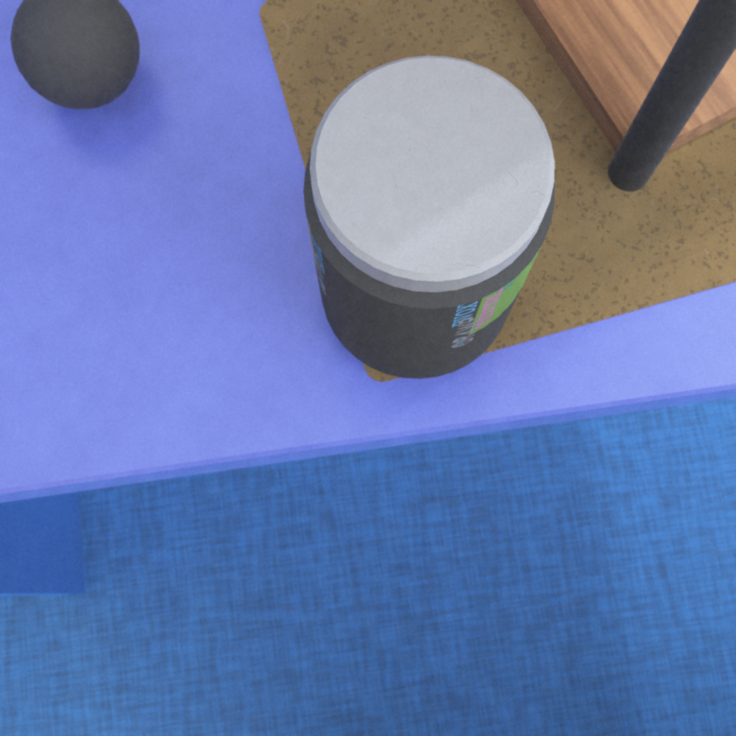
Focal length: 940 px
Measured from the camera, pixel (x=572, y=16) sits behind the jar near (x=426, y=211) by 15 centimeters.
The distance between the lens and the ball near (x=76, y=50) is 41 centimeters.
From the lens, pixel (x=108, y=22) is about 41 centimeters away.
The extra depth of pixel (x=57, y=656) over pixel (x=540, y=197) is 98 centimeters.
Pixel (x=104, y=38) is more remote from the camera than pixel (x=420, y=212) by 11 centimeters.
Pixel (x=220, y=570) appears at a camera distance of 130 centimeters.
